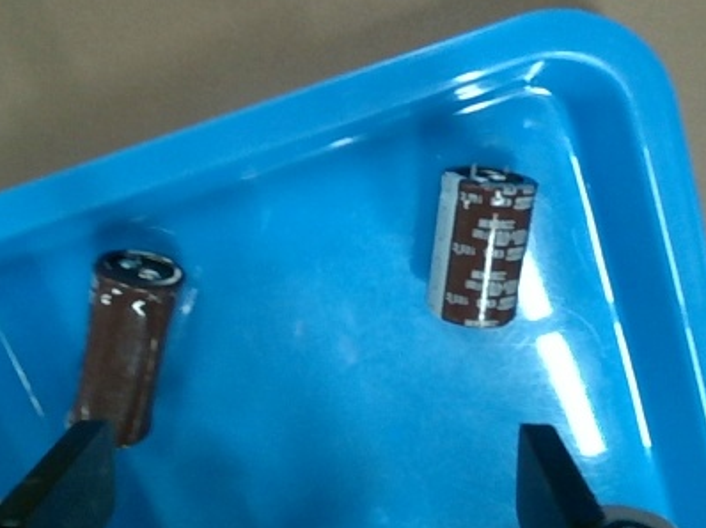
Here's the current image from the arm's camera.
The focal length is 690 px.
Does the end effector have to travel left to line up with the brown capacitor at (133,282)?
yes

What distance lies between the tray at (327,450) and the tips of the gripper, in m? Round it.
about 0.10m

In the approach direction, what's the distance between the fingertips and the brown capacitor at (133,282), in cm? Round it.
about 6cm

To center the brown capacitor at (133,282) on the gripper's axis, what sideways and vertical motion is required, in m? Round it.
left 0.06m, up 0.03m

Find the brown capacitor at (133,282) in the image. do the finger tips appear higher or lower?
lower

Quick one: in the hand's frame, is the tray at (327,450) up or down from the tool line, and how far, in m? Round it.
down 0.04m

